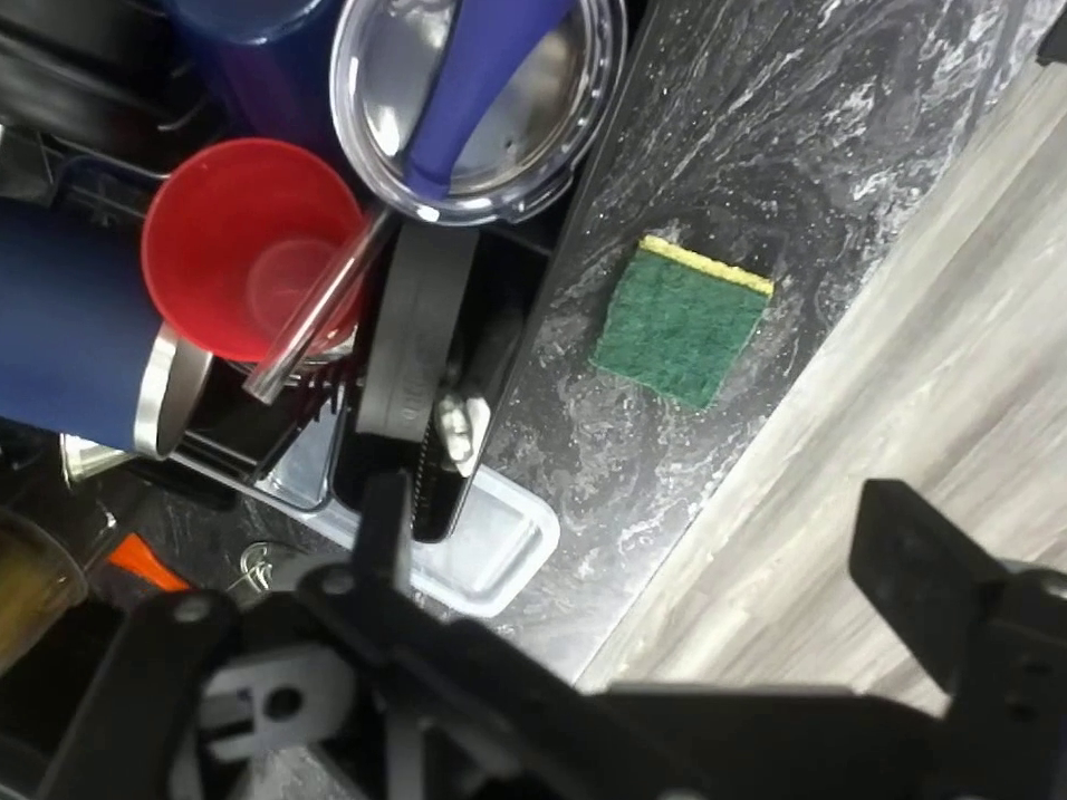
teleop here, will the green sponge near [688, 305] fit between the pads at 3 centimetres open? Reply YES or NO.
NO
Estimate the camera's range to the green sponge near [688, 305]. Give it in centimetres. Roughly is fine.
42 centimetres
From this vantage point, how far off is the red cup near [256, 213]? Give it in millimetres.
332 millimetres
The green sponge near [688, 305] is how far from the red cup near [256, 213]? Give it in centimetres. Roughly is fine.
22 centimetres
